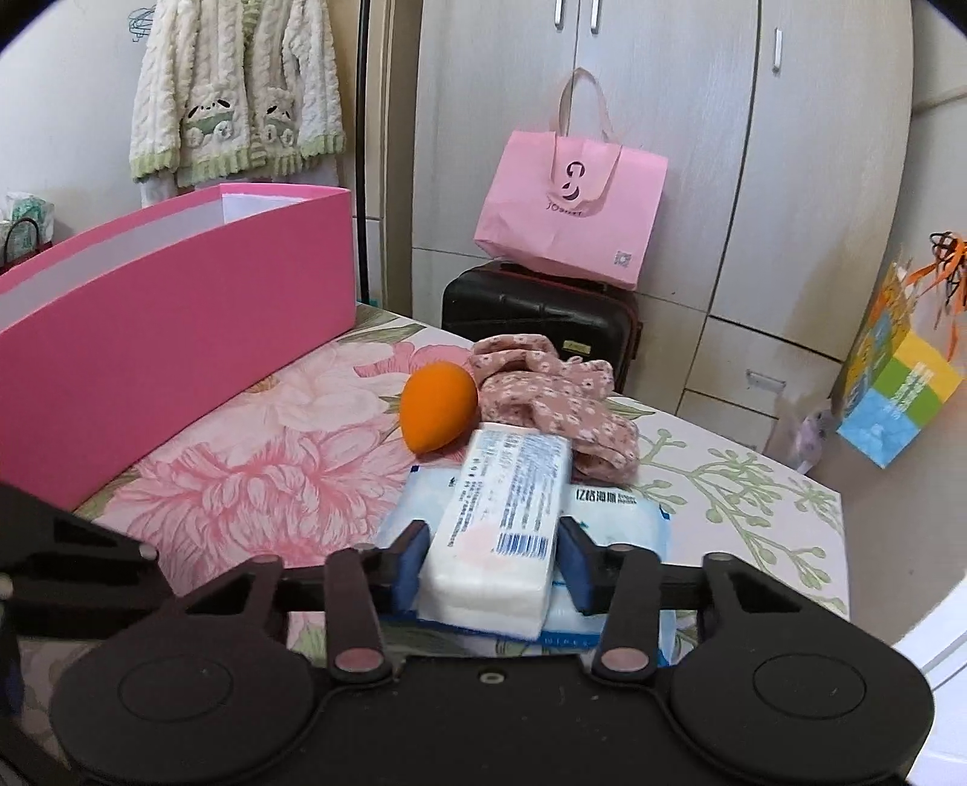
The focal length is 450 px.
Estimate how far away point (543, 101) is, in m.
0.720
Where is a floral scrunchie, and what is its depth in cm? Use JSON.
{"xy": [556, 405], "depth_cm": 19.3}
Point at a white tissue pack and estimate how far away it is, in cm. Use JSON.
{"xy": [502, 532], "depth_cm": 13.7}
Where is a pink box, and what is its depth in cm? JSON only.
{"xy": [182, 315], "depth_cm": 20.0}
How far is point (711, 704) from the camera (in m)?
0.043
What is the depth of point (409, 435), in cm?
22.3
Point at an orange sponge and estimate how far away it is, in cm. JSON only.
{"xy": [439, 415], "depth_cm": 22.1}
